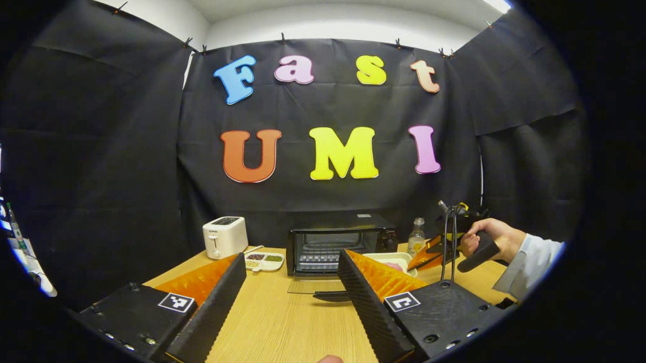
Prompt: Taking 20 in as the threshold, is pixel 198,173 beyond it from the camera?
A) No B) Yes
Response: B

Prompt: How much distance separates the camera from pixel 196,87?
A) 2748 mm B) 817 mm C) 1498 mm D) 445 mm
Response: B

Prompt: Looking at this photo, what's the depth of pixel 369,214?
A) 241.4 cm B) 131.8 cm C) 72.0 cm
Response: C

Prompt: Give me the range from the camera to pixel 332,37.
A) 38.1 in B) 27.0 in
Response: A

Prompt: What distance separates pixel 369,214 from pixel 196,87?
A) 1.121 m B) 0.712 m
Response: A

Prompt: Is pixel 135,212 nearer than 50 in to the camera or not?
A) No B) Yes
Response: B

